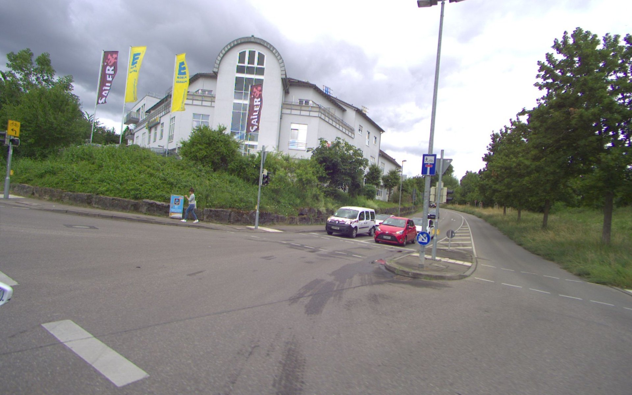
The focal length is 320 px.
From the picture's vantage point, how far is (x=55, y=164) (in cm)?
1656

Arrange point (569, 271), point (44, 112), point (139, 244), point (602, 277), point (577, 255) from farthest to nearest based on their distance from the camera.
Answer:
point (44, 112) → point (577, 255) → point (569, 271) → point (602, 277) → point (139, 244)

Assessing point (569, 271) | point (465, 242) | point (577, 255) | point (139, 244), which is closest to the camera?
point (139, 244)

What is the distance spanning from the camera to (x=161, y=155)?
20.7m

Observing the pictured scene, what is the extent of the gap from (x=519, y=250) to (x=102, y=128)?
8787 centimetres

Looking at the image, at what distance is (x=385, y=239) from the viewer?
17618mm

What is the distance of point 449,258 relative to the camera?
14459mm

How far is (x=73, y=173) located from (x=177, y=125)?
24039 millimetres

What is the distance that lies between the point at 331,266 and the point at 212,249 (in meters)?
3.40

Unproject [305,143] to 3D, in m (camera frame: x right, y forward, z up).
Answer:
(-1.35, 37.64, 7.03)

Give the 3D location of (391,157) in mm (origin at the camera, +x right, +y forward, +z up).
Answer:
(15619, 68596, 9989)

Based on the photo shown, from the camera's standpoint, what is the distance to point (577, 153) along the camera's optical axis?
18.3 metres

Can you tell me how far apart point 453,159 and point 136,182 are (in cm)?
1540

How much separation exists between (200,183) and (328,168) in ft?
45.8

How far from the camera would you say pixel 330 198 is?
2975 cm

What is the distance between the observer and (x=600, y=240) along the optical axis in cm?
1817

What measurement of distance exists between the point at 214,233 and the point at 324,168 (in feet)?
59.1

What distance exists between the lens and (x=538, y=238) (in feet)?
75.3

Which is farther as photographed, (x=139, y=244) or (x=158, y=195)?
(x=158, y=195)

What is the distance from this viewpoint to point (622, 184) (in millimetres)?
16472

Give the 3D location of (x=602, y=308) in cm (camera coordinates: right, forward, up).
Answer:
(706, 804, -244)

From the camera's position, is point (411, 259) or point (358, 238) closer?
point (411, 259)
